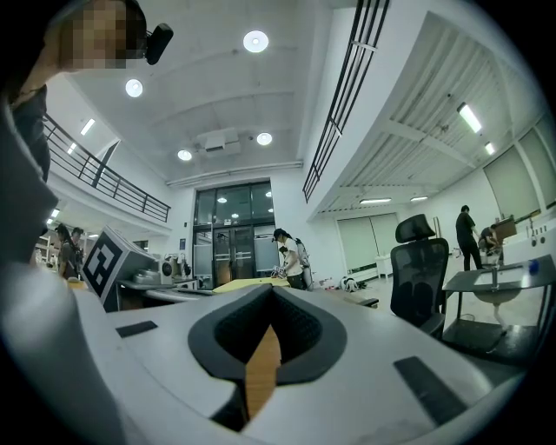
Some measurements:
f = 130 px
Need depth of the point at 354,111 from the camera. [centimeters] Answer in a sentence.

The point at 354,111 lies at roughly 136.0 centimeters from the camera.

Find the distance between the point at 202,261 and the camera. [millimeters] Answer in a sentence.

The point at 202,261 is at a depth of 4664 millimeters.

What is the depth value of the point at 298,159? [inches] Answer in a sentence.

Looking through the camera, the point at 298,159 is about 193.6 inches away.

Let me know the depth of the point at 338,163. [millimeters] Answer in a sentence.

The distance from the camera to the point at 338,163 is 2119 millimeters.

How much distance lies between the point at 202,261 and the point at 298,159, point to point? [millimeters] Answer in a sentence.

A straight line from the point at 202,261 to the point at 298,159 would be 5533 millimeters long.

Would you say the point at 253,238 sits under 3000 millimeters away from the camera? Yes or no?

No.

